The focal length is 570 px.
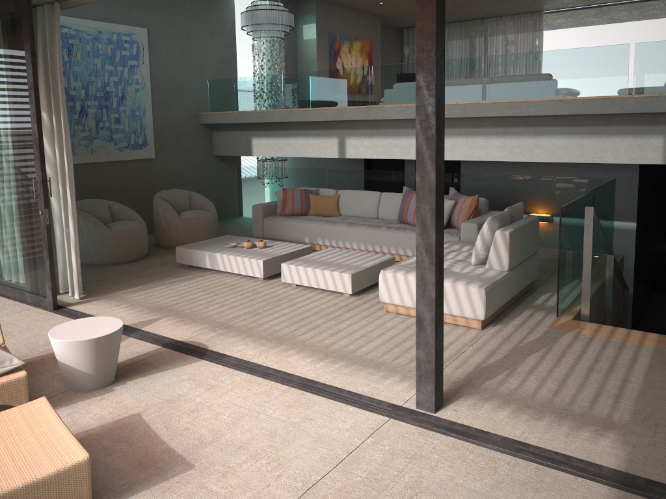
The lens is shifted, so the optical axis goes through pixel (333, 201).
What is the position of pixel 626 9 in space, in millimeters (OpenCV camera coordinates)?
(7018, -4591, 13736)

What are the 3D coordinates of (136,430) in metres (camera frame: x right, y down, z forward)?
(-1.14, 1.33, 3.33)

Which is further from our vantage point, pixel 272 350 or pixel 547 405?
pixel 272 350

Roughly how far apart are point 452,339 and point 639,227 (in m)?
5.23

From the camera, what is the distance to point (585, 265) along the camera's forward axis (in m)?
4.95

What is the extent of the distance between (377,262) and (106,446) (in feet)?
11.5

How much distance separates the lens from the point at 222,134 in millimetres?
10252

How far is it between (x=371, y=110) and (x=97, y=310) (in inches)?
177

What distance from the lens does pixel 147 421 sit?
3.43 m

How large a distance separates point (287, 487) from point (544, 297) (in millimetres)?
3669

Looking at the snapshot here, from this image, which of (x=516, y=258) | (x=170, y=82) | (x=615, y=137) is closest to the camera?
(x=516, y=258)

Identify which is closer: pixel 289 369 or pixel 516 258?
pixel 289 369

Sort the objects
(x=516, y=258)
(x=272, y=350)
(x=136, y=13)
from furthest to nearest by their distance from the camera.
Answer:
(x=136, y=13)
(x=516, y=258)
(x=272, y=350)

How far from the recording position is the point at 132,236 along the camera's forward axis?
739 cm

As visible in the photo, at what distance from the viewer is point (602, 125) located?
6.70 meters

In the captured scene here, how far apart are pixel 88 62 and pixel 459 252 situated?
5.99 m

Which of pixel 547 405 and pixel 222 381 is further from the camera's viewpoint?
pixel 222 381

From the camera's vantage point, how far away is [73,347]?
12.2ft

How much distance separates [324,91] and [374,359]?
5394 millimetres

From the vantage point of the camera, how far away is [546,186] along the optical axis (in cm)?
765

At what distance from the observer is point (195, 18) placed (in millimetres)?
9922

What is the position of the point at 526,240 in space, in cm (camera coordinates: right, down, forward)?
(185, 38, 550)

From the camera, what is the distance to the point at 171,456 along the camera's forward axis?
3063 millimetres
